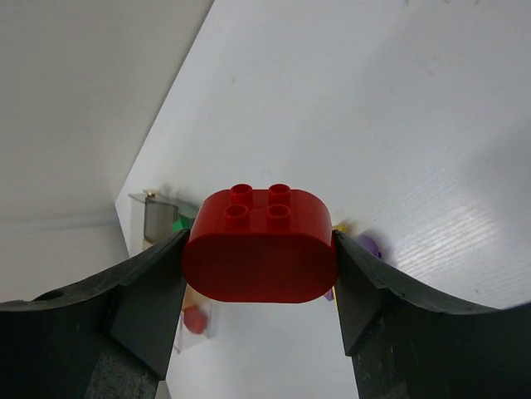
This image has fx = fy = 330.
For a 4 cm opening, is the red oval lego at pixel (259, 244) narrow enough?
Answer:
No.
